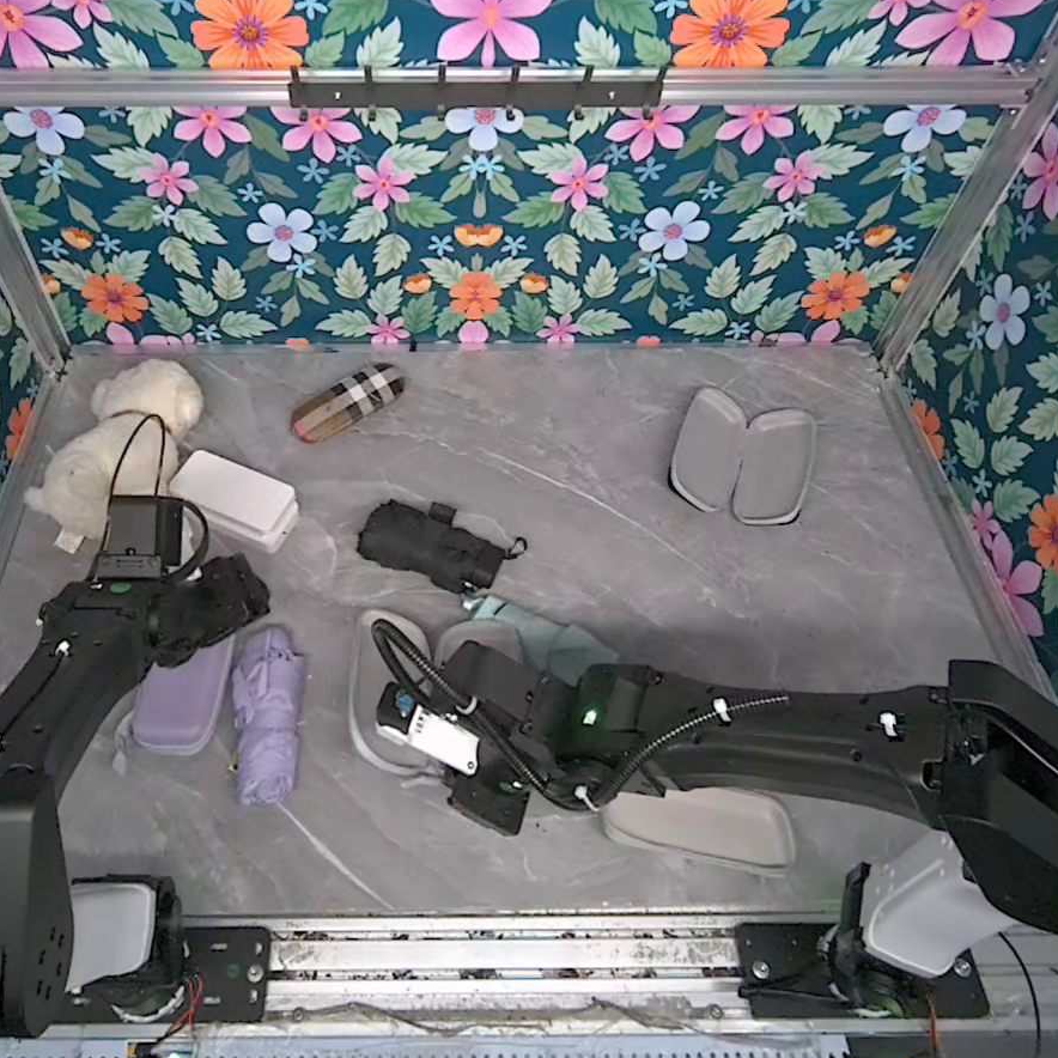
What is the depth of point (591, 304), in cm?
121.7
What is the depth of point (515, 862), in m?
0.813
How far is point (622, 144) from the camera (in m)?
1.031
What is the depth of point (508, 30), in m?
0.919
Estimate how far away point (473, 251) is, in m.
1.152
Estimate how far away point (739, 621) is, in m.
0.967
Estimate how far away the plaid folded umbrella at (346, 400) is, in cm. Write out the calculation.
Physical span ≈ 16.6 cm
Edge pixels: (292, 433), (400, 366)
Apparent span = √((400 - 292)² + (433 - 366)²) = 127 px
Focal length ≈ 880 px
Depth = focal length × physical span / apparent span = 880 × 16.6 / 127 = 115.0 cm
